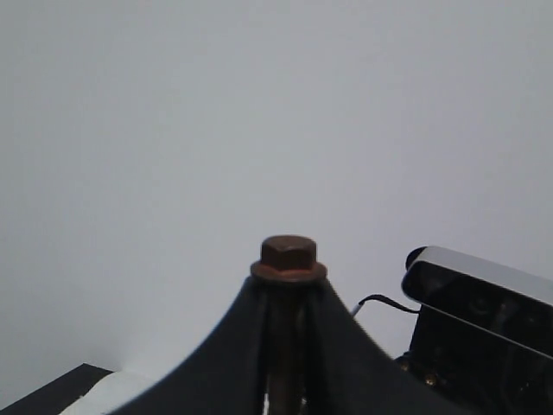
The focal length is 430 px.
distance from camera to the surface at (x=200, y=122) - 58.4 cm
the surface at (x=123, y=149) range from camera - 62.4 cm
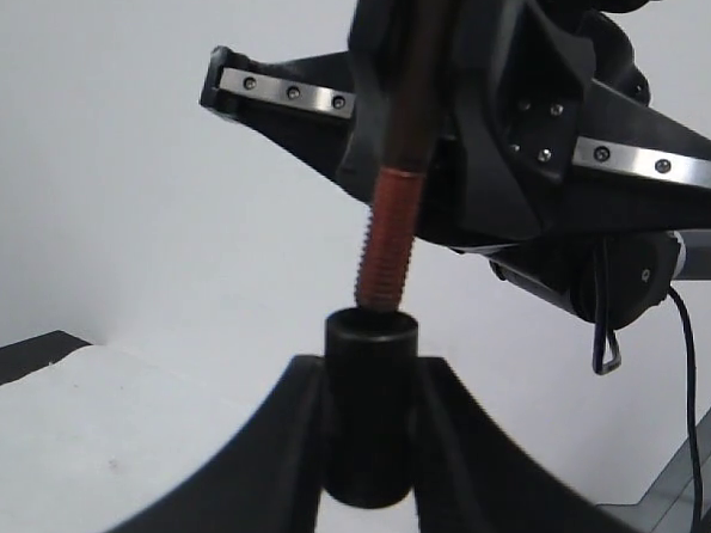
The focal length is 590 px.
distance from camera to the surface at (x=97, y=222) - 77.6 cm
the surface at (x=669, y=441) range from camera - 67.3 cm
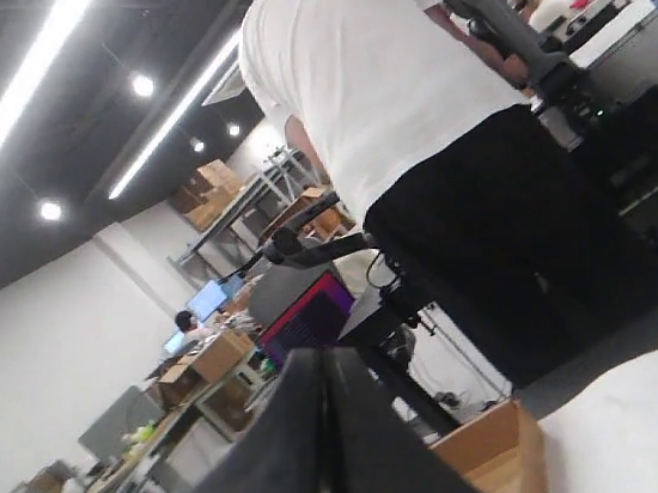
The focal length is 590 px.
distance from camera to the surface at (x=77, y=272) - 566.3 cm
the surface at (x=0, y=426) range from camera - 459.6 cm
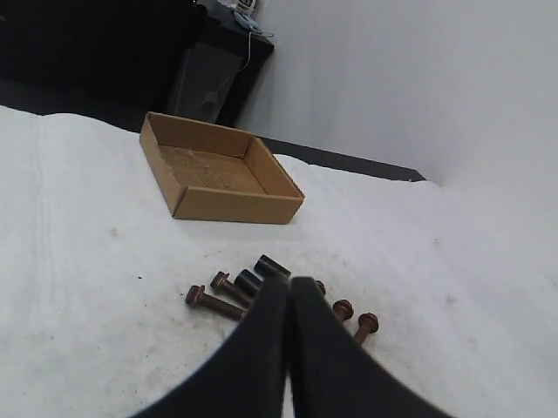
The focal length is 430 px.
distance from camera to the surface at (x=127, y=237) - 38.0 cm
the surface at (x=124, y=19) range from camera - 125.5 cm
